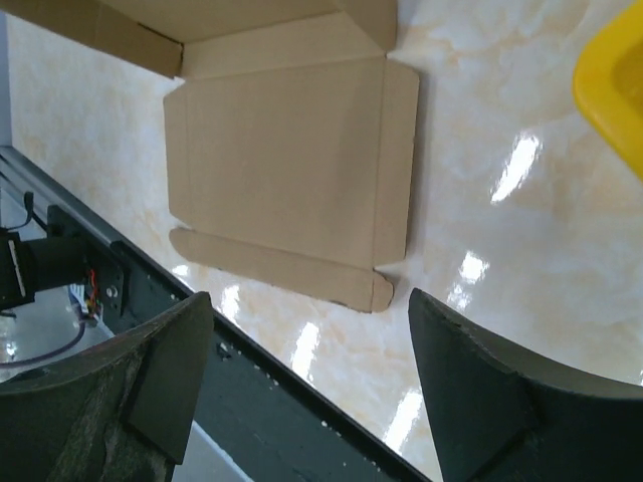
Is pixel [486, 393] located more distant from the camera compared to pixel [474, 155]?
No.
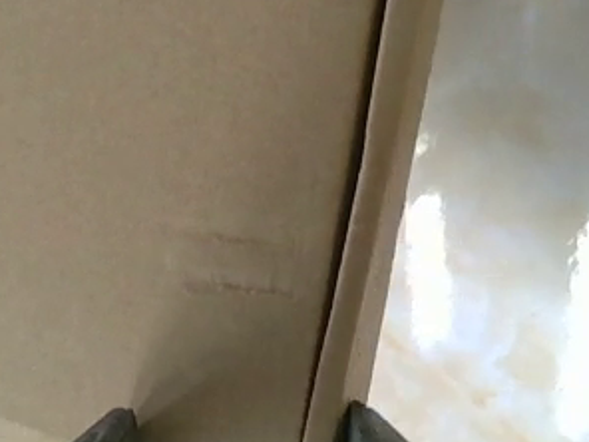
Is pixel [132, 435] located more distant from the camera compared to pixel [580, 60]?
No.
